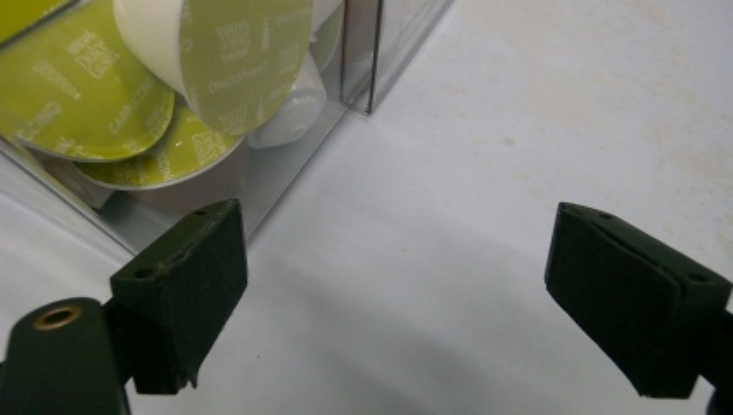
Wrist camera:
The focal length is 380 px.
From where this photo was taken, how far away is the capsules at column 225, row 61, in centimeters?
8.8 centimeters.
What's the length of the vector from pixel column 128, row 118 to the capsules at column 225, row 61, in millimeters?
30 millimeters.
